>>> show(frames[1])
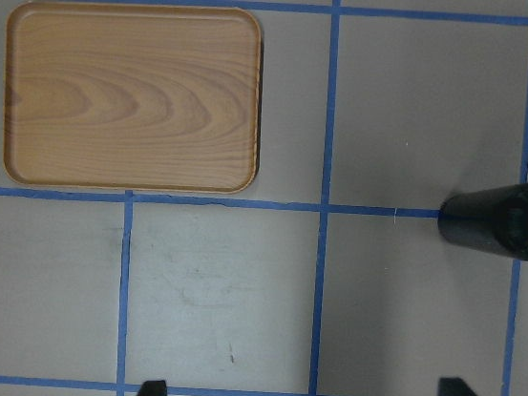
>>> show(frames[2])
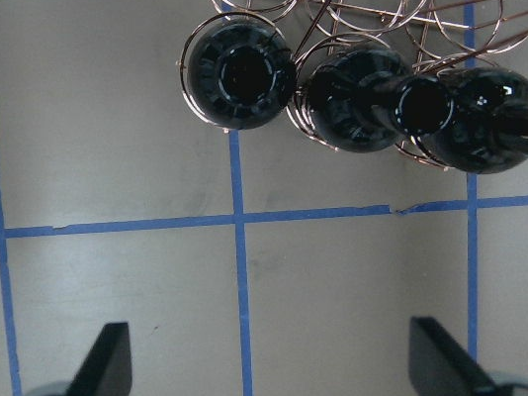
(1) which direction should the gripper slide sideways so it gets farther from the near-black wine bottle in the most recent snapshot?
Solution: left
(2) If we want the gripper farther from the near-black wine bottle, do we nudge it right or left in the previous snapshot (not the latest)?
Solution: left
